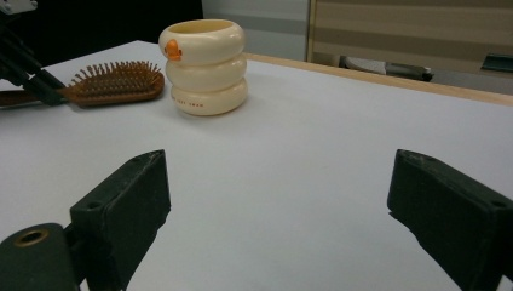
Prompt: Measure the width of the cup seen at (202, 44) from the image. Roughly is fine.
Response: 96 millimeters

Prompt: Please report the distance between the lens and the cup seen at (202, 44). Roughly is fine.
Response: 280 millimeters

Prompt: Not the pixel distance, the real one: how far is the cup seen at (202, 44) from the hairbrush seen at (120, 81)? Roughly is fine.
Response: 160 millimeters

